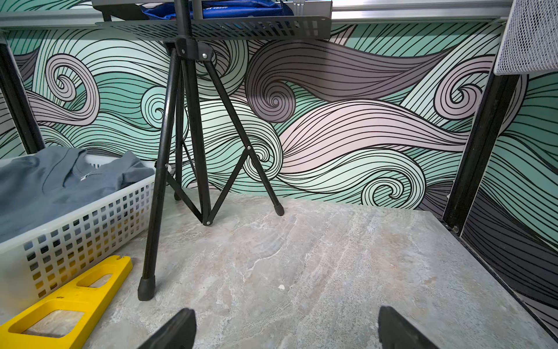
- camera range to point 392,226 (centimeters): 39.0
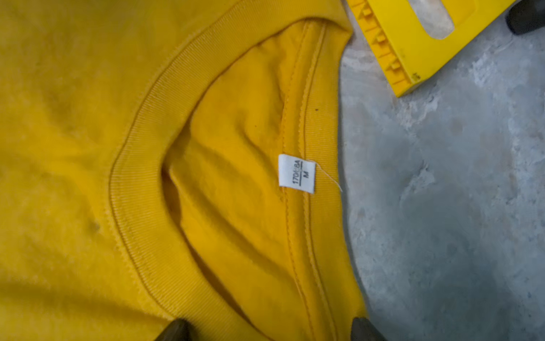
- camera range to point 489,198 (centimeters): 13.1
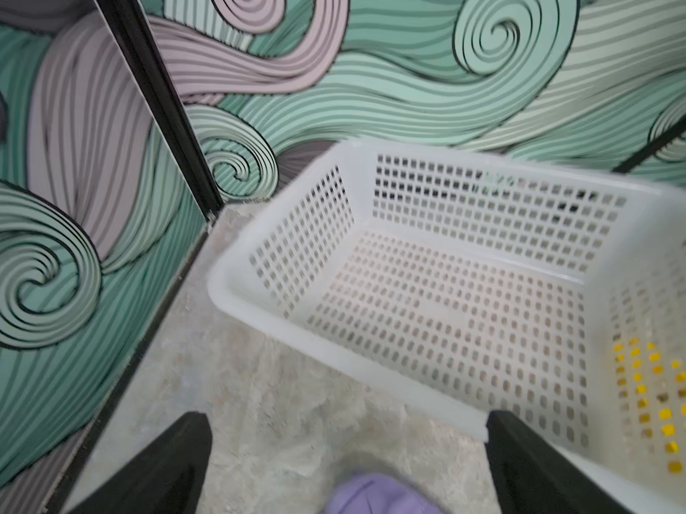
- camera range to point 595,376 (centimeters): 23.9
